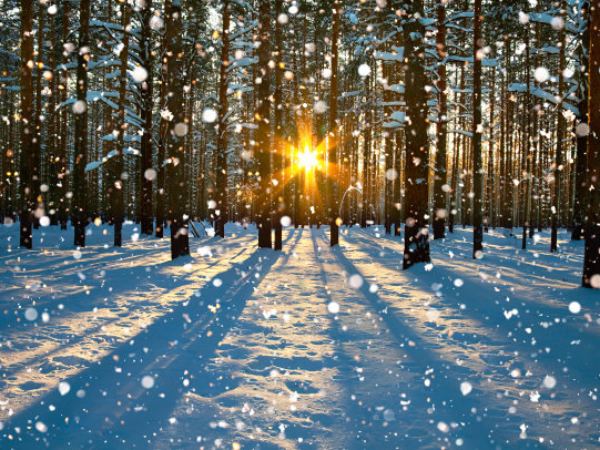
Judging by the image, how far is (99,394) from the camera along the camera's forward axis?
10.5ft

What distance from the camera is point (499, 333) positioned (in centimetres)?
488

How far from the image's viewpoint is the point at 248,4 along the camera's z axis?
17.1 m

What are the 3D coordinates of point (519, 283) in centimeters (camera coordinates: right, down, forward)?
(471, 125, 779)

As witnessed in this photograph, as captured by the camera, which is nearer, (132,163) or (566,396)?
(566,396)

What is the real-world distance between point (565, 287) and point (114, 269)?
1008 cm

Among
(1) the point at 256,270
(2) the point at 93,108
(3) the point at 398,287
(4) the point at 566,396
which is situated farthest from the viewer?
(2) the point at 93,108

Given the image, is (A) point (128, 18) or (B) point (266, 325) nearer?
(B) point (266, 325)

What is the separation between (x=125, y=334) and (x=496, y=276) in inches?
305

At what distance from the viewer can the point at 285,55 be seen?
27.4m

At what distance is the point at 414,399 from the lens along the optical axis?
10.4ft

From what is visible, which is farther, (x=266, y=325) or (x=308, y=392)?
(x=266, y=325)

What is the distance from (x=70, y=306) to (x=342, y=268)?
6325 millimetres

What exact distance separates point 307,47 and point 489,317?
90.9 feet

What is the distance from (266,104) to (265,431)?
11.3m

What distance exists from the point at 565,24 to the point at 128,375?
16705 mm

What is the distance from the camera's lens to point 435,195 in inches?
635

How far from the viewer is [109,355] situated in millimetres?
4048

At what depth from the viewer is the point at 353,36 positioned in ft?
66.6

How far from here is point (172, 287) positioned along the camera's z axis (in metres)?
7.49

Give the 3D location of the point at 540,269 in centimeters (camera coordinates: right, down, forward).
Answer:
(635, 118, 957)

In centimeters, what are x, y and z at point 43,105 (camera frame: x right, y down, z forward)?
(-2206, -1027, 3204)

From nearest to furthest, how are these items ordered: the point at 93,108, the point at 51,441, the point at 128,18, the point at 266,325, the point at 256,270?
1. the point at 51,441
2. the point at 266,325
3. the point at 256,270
4. the point at 128,18
5. the point at 93,108
